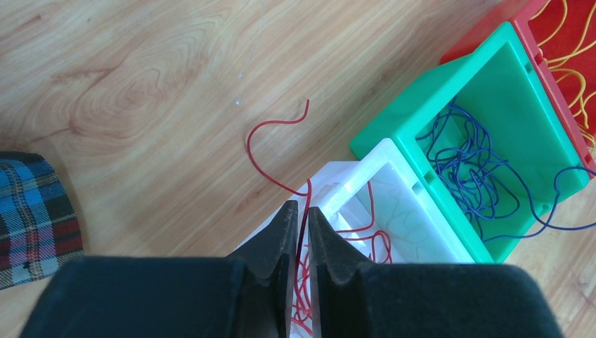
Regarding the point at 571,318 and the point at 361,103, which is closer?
the point at 361,103

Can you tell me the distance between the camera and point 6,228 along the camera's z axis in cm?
16.6

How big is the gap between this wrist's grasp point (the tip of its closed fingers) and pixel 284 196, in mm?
82

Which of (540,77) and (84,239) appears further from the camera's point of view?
(540,77)

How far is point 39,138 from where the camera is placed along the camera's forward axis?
0.580ft

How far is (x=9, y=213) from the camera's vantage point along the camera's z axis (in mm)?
165

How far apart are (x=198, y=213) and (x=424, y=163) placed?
0.150 meters

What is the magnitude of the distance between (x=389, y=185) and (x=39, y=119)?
21.2 cm

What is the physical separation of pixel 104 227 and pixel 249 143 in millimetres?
108

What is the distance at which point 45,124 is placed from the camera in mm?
177

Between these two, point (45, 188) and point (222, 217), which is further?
point (222, 217)

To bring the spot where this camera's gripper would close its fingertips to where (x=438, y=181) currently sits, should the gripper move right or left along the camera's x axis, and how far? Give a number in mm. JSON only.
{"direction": "right", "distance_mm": 82}

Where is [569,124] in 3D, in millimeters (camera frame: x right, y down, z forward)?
(194, -35, 218)

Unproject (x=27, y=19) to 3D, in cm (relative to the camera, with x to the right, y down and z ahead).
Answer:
(-15.8, -8.7, 17.2)

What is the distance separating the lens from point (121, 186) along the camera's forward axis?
0.192m

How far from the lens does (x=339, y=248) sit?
3.57 inches

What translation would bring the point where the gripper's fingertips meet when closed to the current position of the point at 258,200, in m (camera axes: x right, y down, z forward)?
(-0.032, 0.002, 0.074)

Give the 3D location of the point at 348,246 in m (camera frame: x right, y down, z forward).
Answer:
(0.014, 0.022, 0.091)

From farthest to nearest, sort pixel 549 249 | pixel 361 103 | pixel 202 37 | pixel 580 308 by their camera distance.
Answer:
1. pixel 580 308
2. pixel 549 249
3. pixel 361 103
4. pixel 202 37

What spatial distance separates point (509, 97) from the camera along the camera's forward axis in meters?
0.224

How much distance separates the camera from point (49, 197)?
0.562 feet

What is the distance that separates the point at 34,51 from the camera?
174 millimetres

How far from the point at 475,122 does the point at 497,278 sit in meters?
0.264

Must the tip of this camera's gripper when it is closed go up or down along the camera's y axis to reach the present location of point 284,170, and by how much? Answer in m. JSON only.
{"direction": "up", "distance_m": 0.020}

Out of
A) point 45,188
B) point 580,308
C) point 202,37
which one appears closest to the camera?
point 45,188

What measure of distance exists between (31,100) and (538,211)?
382 millimetres

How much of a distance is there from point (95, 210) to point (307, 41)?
7.34 inches
